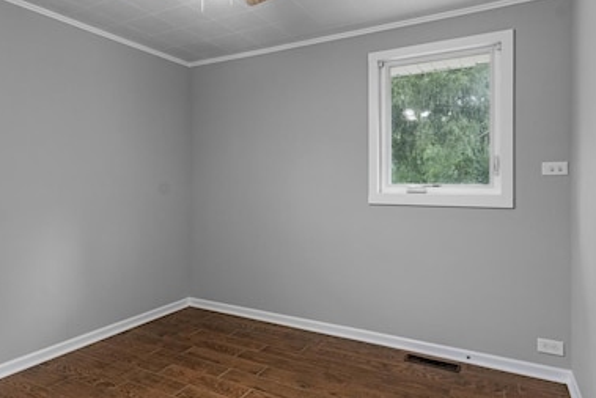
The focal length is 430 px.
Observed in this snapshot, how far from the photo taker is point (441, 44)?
327cm

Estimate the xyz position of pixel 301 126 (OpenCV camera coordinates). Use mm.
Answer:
(3, -640, 3784)

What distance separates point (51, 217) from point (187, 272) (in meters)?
1.66

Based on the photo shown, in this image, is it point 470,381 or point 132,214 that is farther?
point 132,214

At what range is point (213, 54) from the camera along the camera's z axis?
3.99m

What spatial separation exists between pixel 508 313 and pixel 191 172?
9.79 ft

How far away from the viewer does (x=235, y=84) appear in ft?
13.3

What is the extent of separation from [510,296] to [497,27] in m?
1.83

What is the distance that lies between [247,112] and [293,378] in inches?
92.6

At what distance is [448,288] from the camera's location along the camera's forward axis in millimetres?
3301

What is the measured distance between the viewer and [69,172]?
3.04 m

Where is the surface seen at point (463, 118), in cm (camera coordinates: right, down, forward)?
(118, -60, 334)

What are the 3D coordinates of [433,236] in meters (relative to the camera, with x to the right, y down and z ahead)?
(0.97, 0.27, 3.34)

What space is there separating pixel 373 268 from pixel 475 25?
191 cm

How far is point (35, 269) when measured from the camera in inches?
110

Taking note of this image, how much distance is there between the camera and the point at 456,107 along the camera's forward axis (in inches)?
132

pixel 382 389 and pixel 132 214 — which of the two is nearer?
pixel 382 389

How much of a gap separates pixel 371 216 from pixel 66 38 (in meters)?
2.72

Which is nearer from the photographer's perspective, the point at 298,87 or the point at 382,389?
the point at 382,389

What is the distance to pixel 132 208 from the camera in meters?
3.62

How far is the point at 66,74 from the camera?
2986 millimetres
